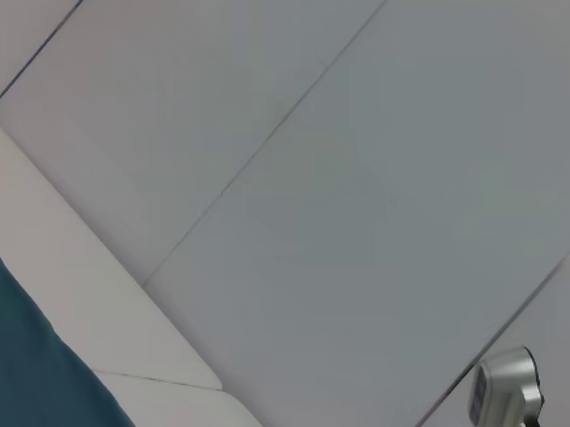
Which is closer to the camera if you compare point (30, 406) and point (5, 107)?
Point (30, 406).
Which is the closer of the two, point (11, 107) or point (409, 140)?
Point (409, 140).
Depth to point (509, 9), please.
~93.3 centimetres.
